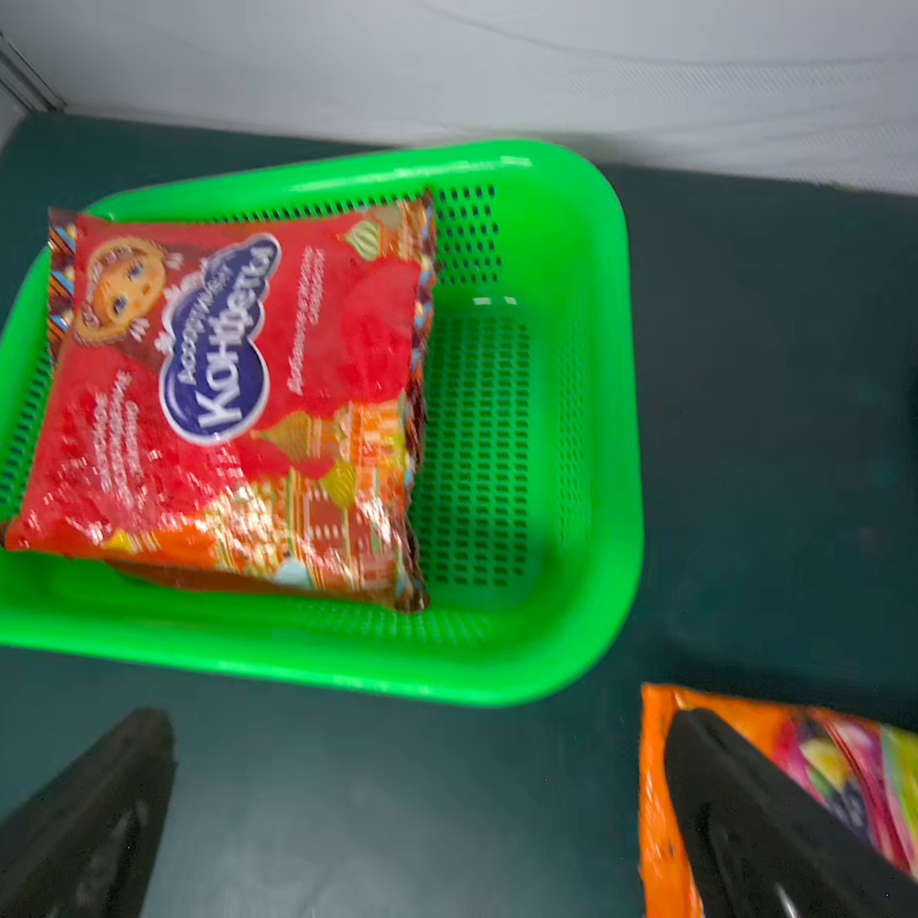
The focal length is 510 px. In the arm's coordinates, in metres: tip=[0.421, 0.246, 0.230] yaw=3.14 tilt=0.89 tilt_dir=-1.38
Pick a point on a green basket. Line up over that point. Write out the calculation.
Green basket: at (528, 518)
Going straight down, the gripper lands at: (494, 711)
Error right in the image ≈ 0.028 m
Error up in the image ≈ 0.100 m
Image right, in the arm's axes = (cos(yaw), sin(yaw)) = (cos(3.14), sin(3.14)) = (-1.000, 0.002)
Image up, in the arm's axes = (-sin(yaw), cos(yaw)) = (-0.002, -1.000)
Move = error right × image right + error up × image up = 0.028 × (-1.000, 0.002) + 0.100 × (-0.002, -1.000) = (-0.028, -0.100) m
Target = tip + move = (0.421, 0.246) + (-0.028, -0.100) = (0.393, 0.146) m
Length of the move = √((-0.028)² + (-0.100)²) = 0.104 m
Already lined up (within 0.02 m)? 0.104 ≥ 0.02, so no
